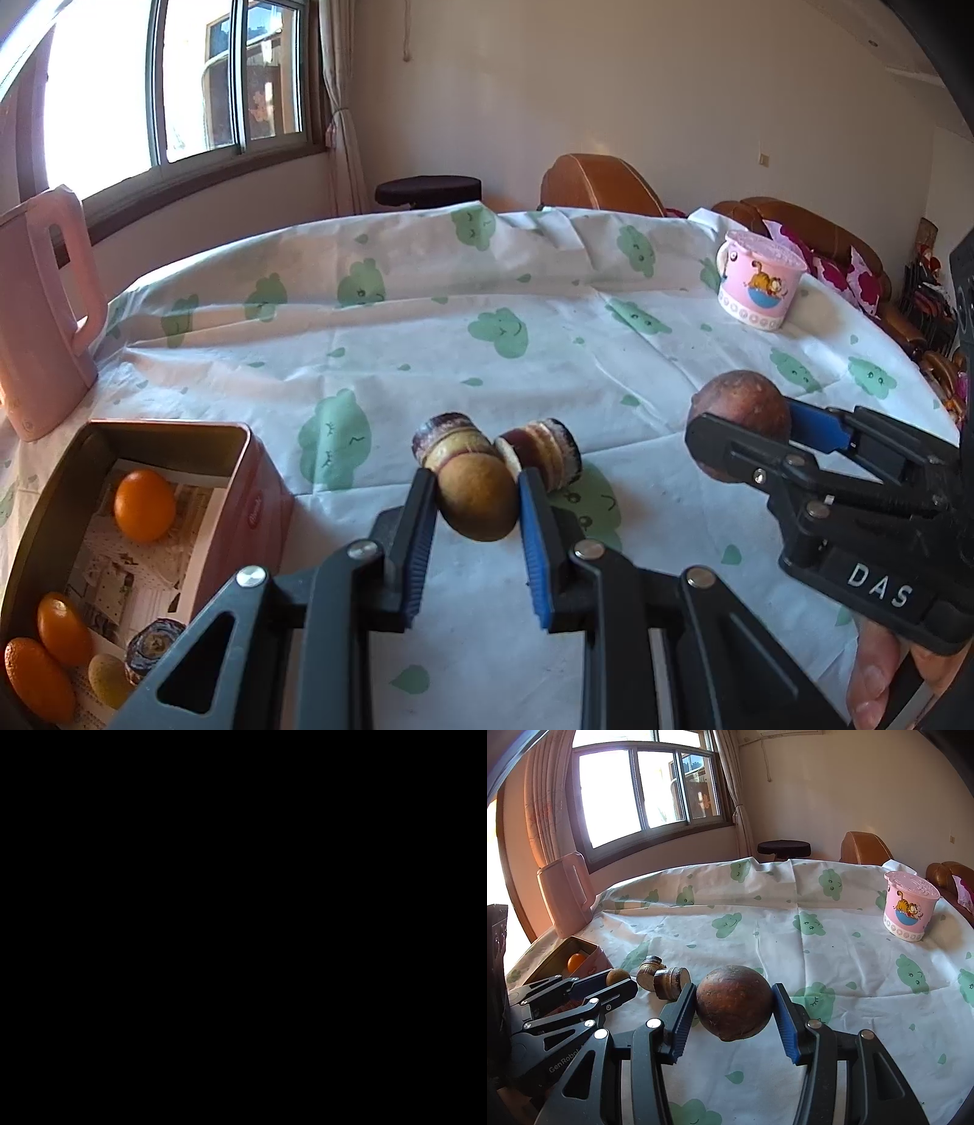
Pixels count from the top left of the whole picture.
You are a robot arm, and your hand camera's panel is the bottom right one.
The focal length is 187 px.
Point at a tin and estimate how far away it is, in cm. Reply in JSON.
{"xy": [592, 962], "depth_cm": 19.4}
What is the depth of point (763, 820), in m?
2.051
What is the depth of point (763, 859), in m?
2.161
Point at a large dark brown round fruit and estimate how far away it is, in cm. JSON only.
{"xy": [734, 1002], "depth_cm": 9.3}
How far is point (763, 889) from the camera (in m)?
0.321
